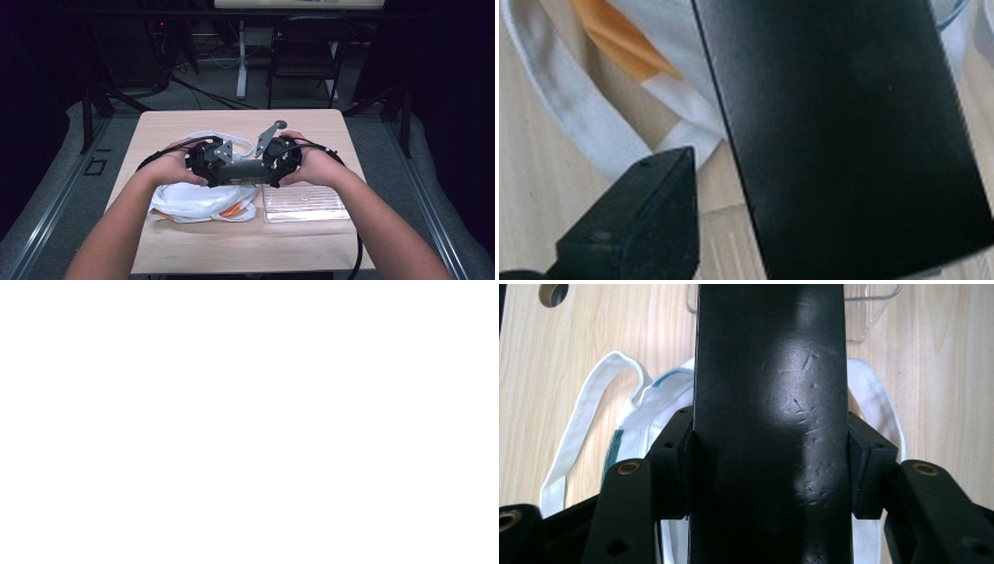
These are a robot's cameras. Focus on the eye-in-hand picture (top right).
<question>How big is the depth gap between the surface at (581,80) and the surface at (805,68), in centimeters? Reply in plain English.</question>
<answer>Compared with the surface at (805,68), the surface at (581,80) is farther from the lens by 14.5 centimeters.</answer>
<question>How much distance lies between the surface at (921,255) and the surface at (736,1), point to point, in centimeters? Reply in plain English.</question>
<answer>The distance from the surface at (921,255) to the surface at (736,1) is 5.8 centimeters.</answer>
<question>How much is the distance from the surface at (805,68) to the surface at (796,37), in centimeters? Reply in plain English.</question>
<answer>The distance of the surface at (805,68) from the surface at (796,37) is about 0.6 centimeters.</answer>
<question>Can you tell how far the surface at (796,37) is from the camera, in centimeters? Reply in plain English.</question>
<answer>From where the picture was taken, the surface at (796,37) is about 9.7 centimeters away.</answer>
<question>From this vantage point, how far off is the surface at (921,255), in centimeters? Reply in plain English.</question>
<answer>As far as I can tell, the surface at (921,255) is 9.1 centimeters from the camera.</answer>
